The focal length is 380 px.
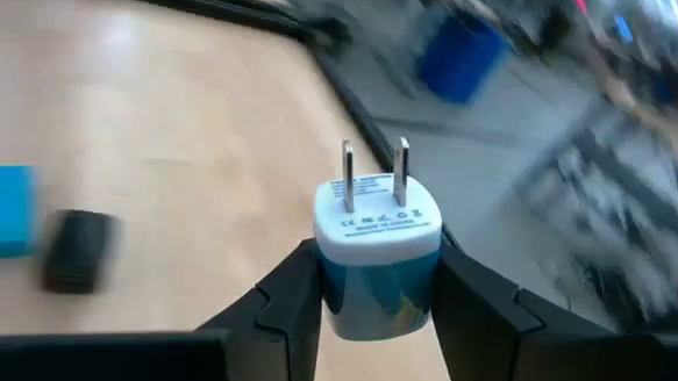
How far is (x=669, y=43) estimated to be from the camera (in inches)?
119.65

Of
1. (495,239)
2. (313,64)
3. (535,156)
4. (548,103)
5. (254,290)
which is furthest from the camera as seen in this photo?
(548,103)

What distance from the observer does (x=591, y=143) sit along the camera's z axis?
234.3cm

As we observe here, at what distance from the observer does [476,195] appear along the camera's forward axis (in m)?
2.430

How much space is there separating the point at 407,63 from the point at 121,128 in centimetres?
339.4

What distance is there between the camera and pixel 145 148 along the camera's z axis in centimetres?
31.5

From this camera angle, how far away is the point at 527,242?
228.5 centimetres

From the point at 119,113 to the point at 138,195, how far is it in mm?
99

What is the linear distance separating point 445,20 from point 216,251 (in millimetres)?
3318

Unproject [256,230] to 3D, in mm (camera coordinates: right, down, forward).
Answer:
(-67, 32, 304)

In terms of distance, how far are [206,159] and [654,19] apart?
424.7 cm

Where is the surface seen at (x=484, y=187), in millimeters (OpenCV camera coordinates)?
(983, -19, 2559)

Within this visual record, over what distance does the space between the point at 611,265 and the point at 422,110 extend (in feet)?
5.494

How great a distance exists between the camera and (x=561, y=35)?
4.427 m

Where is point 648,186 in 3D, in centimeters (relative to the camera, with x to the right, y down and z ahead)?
(179.9, -2.4, 219.0)

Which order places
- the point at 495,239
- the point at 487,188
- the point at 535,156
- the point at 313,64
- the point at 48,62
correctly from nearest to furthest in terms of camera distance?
the point at 48,62
the point at 313,64
the point at 495,239
the point at 487,188
the point at 535,156

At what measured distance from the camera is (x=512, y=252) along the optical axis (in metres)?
2.130

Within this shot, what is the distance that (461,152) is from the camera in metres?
2.791

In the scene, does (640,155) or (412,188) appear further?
(640,155)

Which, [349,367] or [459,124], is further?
[459,124]

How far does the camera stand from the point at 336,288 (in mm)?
89

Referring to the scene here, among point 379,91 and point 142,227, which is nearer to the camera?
point 142,227

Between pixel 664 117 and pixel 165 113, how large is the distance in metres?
3.230
